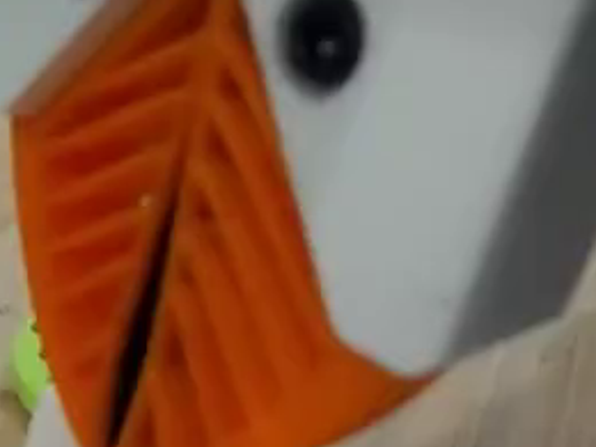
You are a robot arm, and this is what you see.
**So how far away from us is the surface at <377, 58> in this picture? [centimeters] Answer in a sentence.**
In this image, the depth of the surface at <377, 58> is roughly 8.7 cm.

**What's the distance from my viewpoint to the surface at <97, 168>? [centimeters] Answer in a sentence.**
The distance from the camera to the surface at <97, 168> is 13.0 cm.

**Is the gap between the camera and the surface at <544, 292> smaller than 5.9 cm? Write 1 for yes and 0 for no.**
0

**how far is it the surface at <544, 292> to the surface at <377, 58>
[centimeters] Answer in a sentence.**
The surface at <544, 292> and the surface at <377, 58> are 3.1 cm apart.

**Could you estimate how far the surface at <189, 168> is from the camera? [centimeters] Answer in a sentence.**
The z-distance from the camera to the surface at <189, 168> is 11.7 cm.

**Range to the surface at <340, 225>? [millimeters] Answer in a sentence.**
From the lens, the surface at <340, 225> is about 91 mm away.

